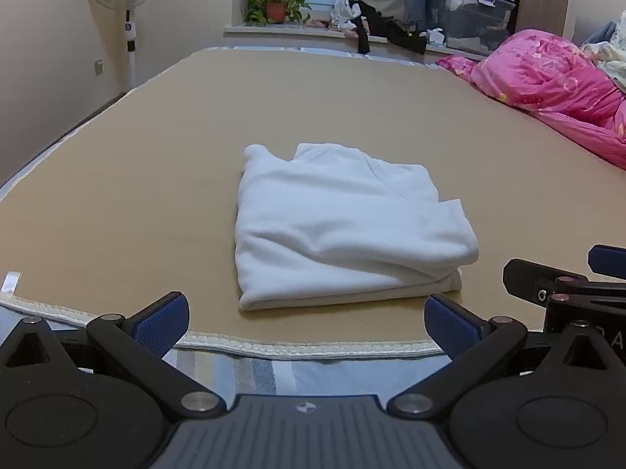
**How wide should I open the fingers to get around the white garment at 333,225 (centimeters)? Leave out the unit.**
24.2

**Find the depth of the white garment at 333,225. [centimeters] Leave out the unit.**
36.8

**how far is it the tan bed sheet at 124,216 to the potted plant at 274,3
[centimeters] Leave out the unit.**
234.2

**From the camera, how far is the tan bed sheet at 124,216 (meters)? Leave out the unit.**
0.429

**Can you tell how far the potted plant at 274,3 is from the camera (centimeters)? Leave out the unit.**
227.3

